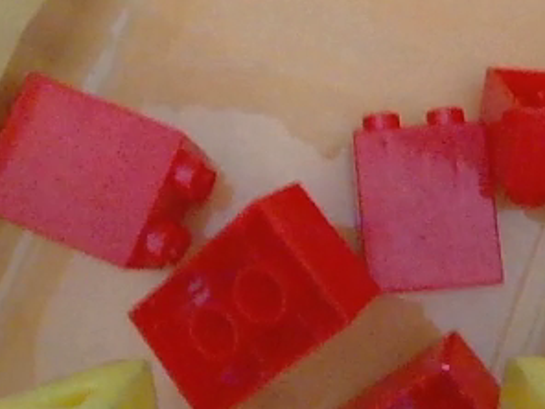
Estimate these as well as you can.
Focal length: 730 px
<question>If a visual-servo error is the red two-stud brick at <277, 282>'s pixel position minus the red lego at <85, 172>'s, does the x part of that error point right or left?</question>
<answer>right</answer>
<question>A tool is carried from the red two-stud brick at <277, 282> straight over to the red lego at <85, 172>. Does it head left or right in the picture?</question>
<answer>left</answer>
